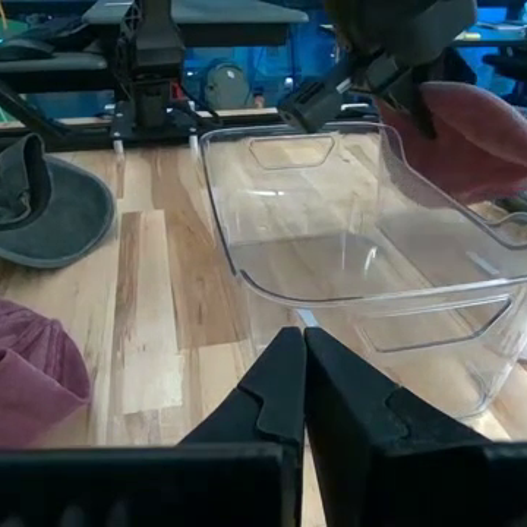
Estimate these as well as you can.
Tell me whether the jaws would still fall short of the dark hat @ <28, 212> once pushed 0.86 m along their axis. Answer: Nope
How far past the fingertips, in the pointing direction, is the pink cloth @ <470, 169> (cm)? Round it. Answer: About 27 cm.
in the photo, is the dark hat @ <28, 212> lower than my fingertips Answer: Nope.
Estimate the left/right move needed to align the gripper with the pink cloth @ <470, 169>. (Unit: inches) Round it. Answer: Roughly 6 in right for the pink cloth @ <470, 169>.
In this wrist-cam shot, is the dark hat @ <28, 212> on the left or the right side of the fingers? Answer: It's left for the dark hat @ <28, 212>.
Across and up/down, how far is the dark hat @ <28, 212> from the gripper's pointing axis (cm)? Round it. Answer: The in-plane displacement from the gripper axis to the dark hat @ <28, 212> amounts to 24 cm left and 6 cm down.
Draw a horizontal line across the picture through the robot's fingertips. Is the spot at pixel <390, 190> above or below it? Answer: In the picture, the spot at pixel <390, 190> is above the robot's fingertips.
